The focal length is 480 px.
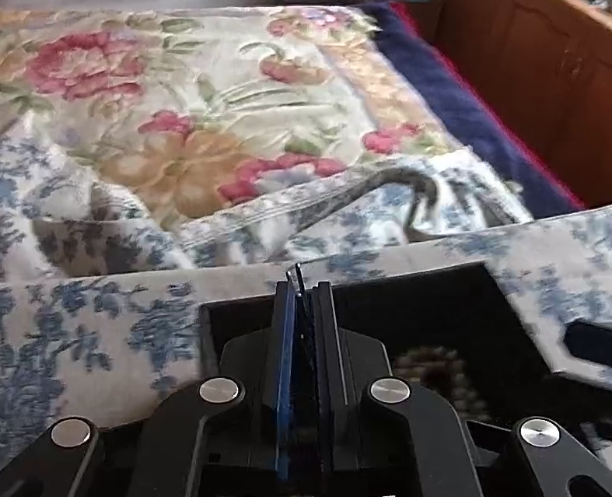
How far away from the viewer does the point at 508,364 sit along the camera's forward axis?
0.627 ft

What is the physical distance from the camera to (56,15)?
99.4 centimetres

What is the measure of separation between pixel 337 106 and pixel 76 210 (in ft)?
1.83

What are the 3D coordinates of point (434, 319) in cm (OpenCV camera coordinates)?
(5.8, 3.3, 21.2)

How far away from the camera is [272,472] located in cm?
7.0

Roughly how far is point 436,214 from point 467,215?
0.12 m

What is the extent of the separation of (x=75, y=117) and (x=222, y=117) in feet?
0.89

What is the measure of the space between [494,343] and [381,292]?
6.0 cm

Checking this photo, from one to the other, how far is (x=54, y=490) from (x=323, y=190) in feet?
2.08

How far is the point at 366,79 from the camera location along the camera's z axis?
1026mm

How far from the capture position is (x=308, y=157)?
774 mm

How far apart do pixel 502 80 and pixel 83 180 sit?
4.714 ft

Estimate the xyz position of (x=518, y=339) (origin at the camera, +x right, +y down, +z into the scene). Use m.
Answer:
(0.089, 0.041, 0.187)

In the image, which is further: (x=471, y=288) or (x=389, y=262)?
(x=389, y=262)

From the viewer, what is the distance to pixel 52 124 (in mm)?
729

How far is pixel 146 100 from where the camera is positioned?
82.3 centimetres

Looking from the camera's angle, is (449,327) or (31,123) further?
(31,123)

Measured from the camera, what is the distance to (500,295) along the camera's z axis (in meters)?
0.20

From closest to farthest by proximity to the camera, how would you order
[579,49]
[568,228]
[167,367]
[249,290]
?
[167,367] < [249,290] < [568,228] < [579,49]

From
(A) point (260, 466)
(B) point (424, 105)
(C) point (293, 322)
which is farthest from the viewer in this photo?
(B) point (424, 105)

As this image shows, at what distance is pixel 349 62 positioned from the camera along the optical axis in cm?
107.1

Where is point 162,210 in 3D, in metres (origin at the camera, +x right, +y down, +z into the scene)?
(-0.196, -0.049, 0.634)

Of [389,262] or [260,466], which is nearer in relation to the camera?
[260,466]
